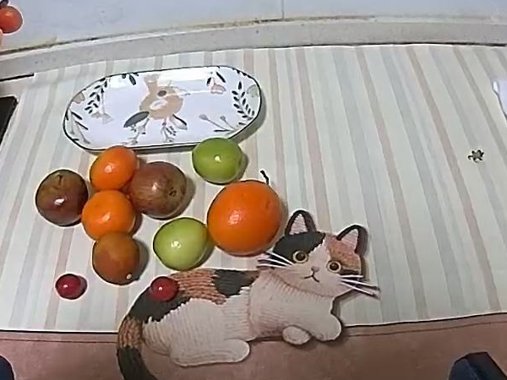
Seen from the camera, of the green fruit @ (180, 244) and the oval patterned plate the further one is the oval patterned plate.
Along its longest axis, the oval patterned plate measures 28cm.
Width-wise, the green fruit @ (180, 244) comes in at 6cm.
